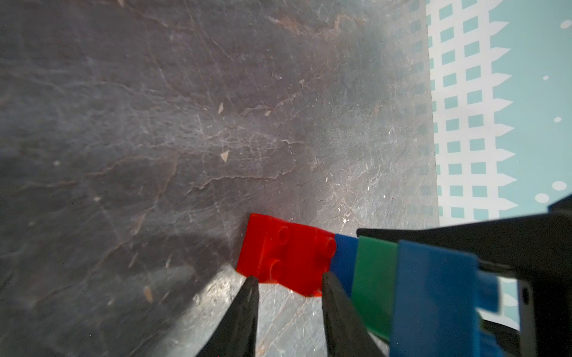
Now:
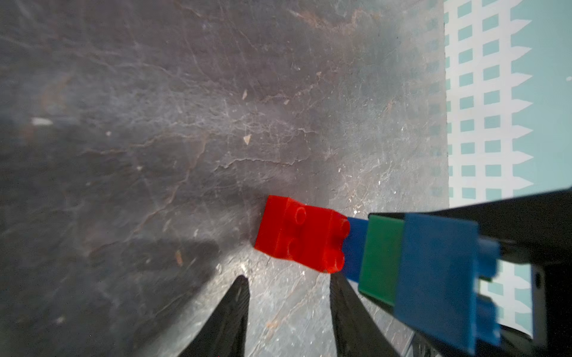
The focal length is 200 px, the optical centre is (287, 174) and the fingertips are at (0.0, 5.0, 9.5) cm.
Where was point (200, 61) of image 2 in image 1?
[167, 75]
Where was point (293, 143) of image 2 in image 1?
[277, 155]
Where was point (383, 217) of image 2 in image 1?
[374, 239]
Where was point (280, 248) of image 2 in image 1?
[263, 271]
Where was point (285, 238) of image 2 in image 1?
[267, 260]
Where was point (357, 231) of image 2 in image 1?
[345, 249]
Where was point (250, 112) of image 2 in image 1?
[227, 127]
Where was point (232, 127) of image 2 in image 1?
[207, 144]
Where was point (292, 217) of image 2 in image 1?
[274, 238]
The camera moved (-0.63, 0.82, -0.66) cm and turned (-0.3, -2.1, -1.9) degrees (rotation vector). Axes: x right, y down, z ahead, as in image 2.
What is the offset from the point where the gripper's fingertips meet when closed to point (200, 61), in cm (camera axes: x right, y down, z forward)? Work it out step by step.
In image 1: (167, 75)
Lens distortion: small
With the camera's turn undone = (167, 75) rotated by (0.3, 2.1, 1.9) degrees = (180, 72)
Shift in x = 180 - 200 = -20 px
Pixels from centre = 180 - 287 = -107 px
Depth = (focal length × move right - pixels from centre × move ahead) / shift = (200 × (-0.63) - (-107) × (-0.66)) / (-20) = (-126 - 70.62) / (-20) = -196.62 / (-20) = 9.8 cm
Right of the camera ≈ -4.3 cm
Down from the camera ≈ -5.2 cm
From the fingertips = (right, down, depth) - fingertips = (-4.3, -5.2, 9.8) - (0.0, 5.0, 9.5) = (-4.3, -10.2, 0.3) cm
Is that point where the fingertips would close? no
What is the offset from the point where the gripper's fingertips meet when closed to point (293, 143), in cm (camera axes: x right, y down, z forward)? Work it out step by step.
In image 1: (277, 155)
Lens distortion: small
With the camera's turn undone = (277, 155) rotated by (0.3, 2.1, 1.9) degrees = (285, 154)
Shift in y = 154 - 143 = 11 px
Pixels from centre = 154 - 174 = -20 px
Depth = (focal length × move down - pixels from centre × move ahead) / shift = (200 × 0.82 - (-20) × (-0.66)) / 11 = (164 - 13.2) / 11 = 150.8 / 11 = 13.7 cm
Right of the camera ≈ 0.5 cm
Down from the camera ≈ -2.0 cm
From the fingertips = (right, down, depth) - fingertips = (0.5, -2.0, 13.7) - (0.0, 5.0, 9.5) = (0.5, -7.0, 4.2) cm
Is that point where the fingertips would close? no
